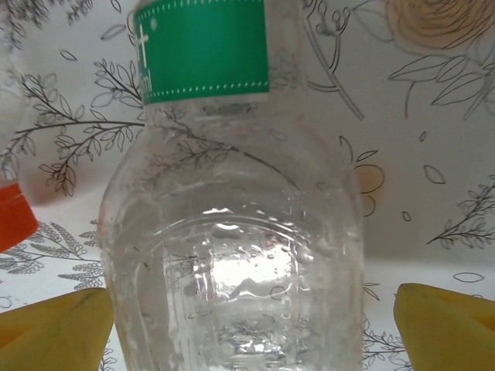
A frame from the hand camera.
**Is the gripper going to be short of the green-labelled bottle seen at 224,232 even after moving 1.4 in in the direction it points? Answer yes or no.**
no

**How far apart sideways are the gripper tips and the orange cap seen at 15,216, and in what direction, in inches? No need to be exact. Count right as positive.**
-3

